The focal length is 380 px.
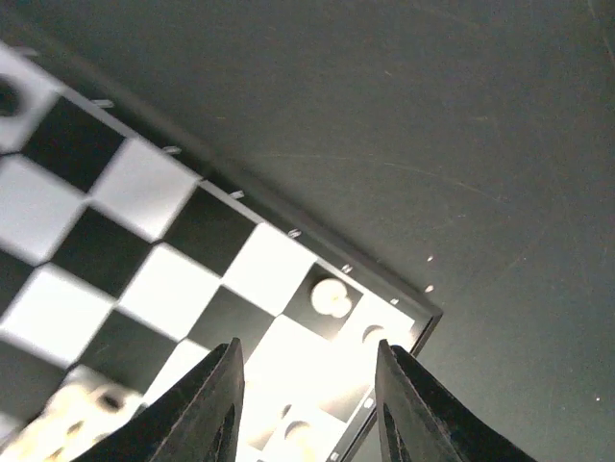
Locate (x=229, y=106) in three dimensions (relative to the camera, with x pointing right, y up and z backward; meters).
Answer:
(-0.038, 0.060, -0.177)

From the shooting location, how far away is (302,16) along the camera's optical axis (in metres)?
0.18

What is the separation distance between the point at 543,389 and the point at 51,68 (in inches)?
12.57

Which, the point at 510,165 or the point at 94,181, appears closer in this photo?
the point at 94,181

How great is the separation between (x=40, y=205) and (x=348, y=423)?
0.17 meters

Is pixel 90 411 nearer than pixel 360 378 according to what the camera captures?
Yes

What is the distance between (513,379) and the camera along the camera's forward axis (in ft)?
0.78

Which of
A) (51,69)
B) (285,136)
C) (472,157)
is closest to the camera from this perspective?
(51,69)

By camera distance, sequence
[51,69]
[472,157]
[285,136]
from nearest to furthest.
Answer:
[51,69], [285,136], [472,157]

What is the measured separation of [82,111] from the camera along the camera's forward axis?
5.86 inches

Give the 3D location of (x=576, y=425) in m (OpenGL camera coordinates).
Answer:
(0.183, -0.131, -0.256)

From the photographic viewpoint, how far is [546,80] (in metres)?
0.22

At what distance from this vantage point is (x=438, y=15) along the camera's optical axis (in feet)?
0.65

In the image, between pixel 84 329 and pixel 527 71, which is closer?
pixel 84 329

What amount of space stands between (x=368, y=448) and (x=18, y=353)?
0.596 feet

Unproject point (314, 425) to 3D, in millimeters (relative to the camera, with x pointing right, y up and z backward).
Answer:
(3, -96, -188)

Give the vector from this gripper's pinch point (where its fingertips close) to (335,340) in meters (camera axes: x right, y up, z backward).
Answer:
(0.013, -0.019, -0.091)

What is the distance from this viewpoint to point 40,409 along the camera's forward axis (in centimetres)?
15.6

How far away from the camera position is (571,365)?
24.9cm

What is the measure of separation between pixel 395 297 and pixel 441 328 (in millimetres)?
49

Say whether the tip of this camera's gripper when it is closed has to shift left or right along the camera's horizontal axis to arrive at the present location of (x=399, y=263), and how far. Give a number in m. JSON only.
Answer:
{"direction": "right", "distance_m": 0.049}

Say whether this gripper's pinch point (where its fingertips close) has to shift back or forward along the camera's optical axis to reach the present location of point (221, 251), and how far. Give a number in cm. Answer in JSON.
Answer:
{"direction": "forward", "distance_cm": 7.2}

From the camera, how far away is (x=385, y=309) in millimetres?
191

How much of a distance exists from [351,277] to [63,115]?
0.14m

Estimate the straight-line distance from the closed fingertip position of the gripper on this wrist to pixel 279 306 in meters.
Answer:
0.08

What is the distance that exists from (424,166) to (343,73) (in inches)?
2.58

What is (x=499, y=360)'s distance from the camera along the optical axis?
0.764ft
